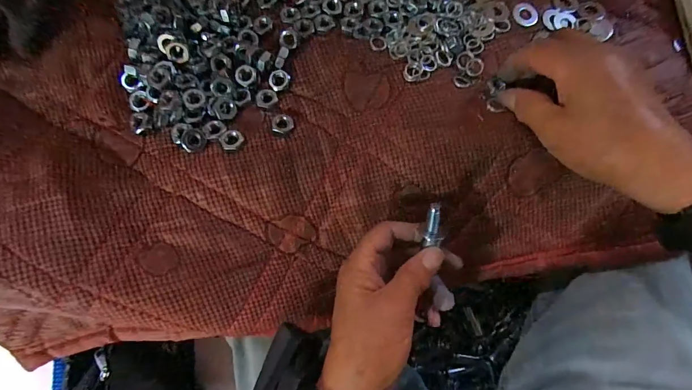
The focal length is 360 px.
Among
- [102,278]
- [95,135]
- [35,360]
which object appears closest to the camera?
[102,278]

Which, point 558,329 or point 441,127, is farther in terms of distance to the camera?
point 558,329

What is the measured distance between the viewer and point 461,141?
272 millimetres

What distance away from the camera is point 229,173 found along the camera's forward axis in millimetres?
263

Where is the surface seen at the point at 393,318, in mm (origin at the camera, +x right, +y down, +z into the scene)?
(30, 76, 221)

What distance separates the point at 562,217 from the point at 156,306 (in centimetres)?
31.4

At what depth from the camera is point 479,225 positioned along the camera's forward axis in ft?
0.957

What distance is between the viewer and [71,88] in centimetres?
27.5

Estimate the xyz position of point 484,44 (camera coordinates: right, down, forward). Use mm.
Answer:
(112, -122, 288)

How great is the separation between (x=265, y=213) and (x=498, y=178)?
0.593 ft

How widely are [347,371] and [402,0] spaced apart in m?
0.282

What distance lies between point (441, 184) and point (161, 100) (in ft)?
0.718

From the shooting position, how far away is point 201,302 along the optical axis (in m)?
0.259

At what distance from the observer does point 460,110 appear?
27.5 centimetres

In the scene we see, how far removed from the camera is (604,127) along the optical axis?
208mm

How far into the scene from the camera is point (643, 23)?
0.940 feet

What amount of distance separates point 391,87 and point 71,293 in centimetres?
26.6

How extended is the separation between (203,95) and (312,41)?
9.6 centimetres

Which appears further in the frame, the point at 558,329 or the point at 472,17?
the point at 558,329

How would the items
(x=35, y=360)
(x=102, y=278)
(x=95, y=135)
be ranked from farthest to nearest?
(x=35, y=360) → (x=95, y=135) → (x=102, y=278)

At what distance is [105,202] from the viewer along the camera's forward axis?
251 millimetres

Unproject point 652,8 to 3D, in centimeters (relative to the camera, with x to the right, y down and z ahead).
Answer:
(25.1, -15.2, 29.1)
